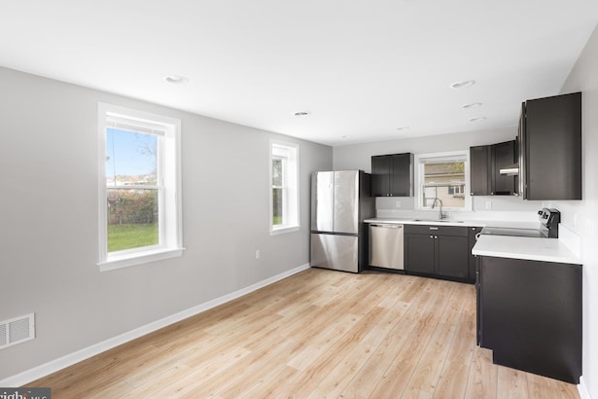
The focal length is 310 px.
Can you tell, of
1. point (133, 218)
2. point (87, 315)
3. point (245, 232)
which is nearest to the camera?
point (87, 315)

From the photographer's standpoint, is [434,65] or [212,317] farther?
[212,317]

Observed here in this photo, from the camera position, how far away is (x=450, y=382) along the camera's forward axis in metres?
2.27

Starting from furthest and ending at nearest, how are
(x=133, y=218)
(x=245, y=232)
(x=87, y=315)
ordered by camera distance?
(x=245, y=232), (x=133, y=218), (x=87, y=315)

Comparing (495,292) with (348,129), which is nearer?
(495,292)

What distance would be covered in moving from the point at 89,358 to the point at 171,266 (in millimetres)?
1051

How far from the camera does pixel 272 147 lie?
4.92 metres

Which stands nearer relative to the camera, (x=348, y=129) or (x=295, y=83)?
(x=295, y=83)

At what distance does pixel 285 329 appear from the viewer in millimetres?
3173

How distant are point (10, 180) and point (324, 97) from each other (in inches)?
106

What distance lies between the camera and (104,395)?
2132 millimetres

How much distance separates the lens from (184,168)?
3498 millimetres

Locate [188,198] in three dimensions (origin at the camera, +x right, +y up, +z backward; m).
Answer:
(-1.27, 0.02, -3.54)

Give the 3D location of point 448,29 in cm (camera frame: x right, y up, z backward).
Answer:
(89, 101, -188)

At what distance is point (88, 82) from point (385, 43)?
2373 millimetres

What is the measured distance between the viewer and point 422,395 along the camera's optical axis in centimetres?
213

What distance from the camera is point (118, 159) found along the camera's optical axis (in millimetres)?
3006

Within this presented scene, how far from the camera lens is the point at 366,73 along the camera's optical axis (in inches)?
99.9

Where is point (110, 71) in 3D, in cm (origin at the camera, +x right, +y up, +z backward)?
(-145, 98, -238)

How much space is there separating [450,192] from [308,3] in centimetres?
457

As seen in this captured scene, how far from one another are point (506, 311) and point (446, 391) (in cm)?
79

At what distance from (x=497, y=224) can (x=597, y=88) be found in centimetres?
344

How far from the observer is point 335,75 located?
2.57 meters
